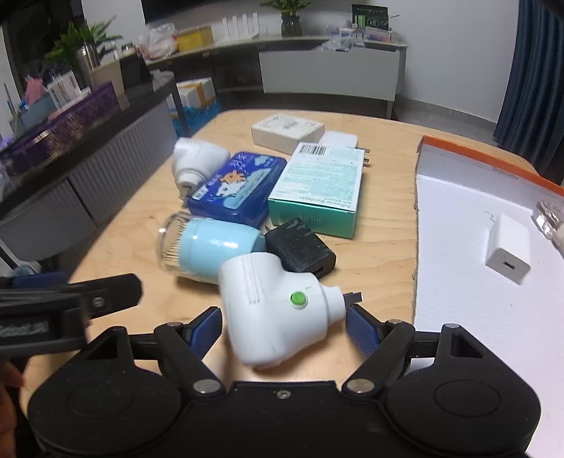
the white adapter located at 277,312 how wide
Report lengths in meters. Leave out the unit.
0.063

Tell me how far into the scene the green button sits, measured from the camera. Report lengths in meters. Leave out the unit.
0.128

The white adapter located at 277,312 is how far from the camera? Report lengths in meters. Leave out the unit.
0.124

